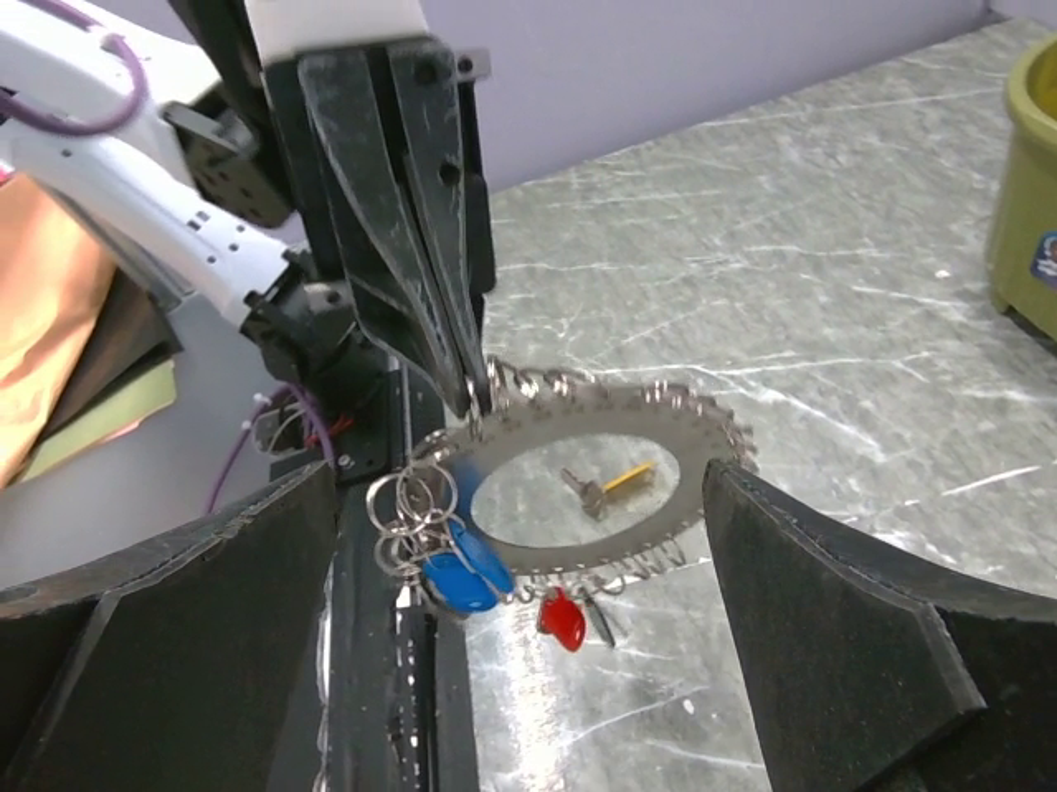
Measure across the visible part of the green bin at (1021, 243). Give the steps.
True span ≈ 16.8 cm
Edge pixels: (1021, 58), (1021, 314)
Apparent span = 314 - 58 = 256 px
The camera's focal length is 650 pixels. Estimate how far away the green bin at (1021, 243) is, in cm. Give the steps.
Depth = focal length × true span / apparent span = 650 × 16.8 / 256 = 42.7 cm
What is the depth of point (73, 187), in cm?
43.6
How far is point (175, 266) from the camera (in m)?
0.478
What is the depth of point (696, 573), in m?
0.431
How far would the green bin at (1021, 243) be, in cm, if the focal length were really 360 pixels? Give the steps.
Depth = focal length × true span / apparent span = 360 × 16.8 / 256 = 23.6 cm
